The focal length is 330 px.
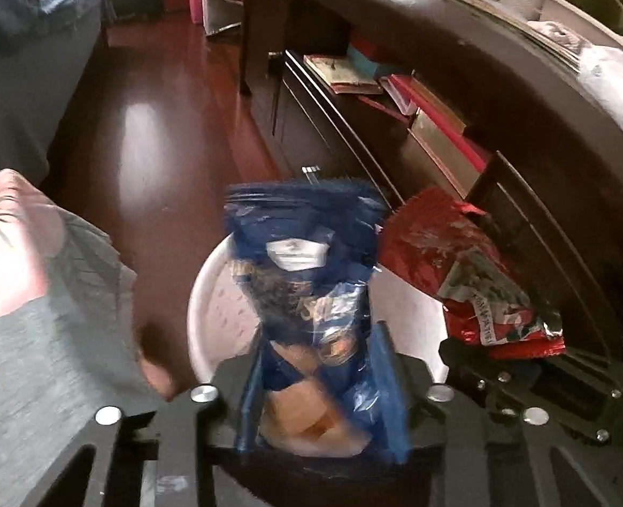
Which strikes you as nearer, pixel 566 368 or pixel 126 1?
pixel 566 368

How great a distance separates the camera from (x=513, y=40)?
0.20 m

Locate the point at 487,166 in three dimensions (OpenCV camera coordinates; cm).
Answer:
(17.3, -8.5, 28.1)

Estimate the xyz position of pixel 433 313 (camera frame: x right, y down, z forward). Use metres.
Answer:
(0.109, 0.055, 0.276)

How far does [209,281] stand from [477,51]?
319 mm

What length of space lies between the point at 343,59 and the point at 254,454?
2.615 ft

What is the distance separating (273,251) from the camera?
0.12 meters

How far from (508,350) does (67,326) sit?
241 mm

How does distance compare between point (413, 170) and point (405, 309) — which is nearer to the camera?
point (405, 309)

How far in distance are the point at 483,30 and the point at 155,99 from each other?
4.268 feet

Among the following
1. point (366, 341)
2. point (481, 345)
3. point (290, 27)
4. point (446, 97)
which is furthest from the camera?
point (290, 27)

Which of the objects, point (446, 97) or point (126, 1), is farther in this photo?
point (126, 1)

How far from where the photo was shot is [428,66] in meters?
0.31

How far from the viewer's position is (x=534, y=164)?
227 millimetres

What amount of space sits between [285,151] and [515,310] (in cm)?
79.0

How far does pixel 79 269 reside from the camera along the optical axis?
0.26m

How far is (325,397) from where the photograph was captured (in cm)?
10.5

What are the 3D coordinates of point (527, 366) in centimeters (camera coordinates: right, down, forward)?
(11.6, 6.2, 14.2)

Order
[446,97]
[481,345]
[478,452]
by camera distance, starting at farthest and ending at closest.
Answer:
[446,97] > [481,345] > [478,452]

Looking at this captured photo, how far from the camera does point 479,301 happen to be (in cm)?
15.4

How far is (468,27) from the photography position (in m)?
0.23

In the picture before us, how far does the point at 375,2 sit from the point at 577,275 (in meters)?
0.41

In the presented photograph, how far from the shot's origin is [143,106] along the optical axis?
1.11 m
